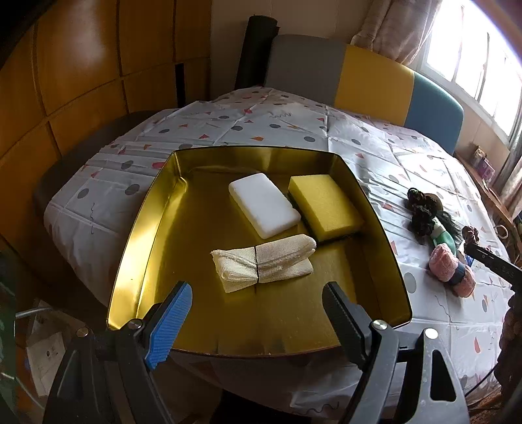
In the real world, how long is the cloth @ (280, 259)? I'd say 10 cm.
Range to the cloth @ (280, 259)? It's roughly 20 cm from the lens.
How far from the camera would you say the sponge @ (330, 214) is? Close to 24 cm.
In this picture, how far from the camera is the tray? I'd estimate 27 cm.
